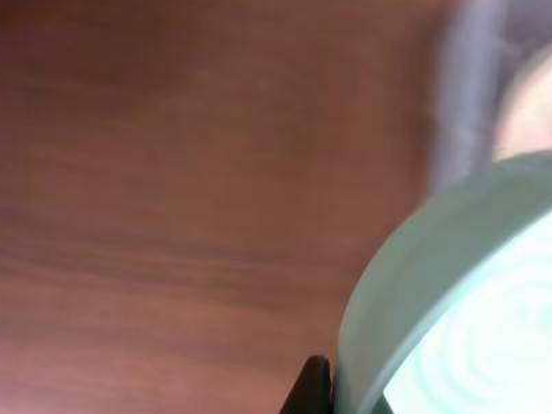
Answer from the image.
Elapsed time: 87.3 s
**Compute the depth of point (382, 232) in camera coordinates.**
Looks like 14.0 in.

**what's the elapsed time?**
87.3 s

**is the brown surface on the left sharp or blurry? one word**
Blurry

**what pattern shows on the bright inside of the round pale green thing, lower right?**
It has faint concentric rings.

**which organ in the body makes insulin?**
The pancreas

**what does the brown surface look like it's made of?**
Wood, or a wood-look finish

